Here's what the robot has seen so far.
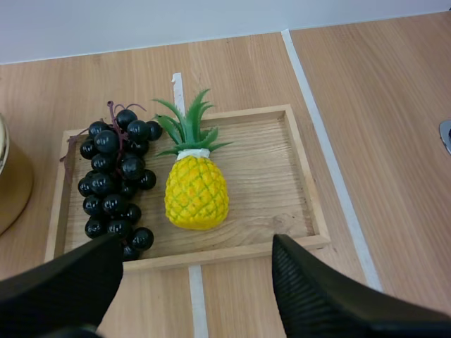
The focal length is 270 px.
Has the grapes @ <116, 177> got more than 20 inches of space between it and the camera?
No
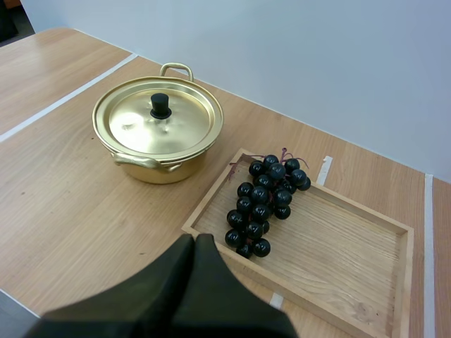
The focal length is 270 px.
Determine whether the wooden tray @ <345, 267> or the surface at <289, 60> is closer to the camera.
wooden tray @ <345, 267>
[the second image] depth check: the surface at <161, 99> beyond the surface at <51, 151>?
No
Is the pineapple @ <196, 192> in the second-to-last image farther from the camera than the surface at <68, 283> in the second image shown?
No
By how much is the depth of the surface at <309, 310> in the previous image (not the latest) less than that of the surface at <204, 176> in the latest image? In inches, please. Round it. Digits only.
13
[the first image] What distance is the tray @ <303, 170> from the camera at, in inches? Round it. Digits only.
11
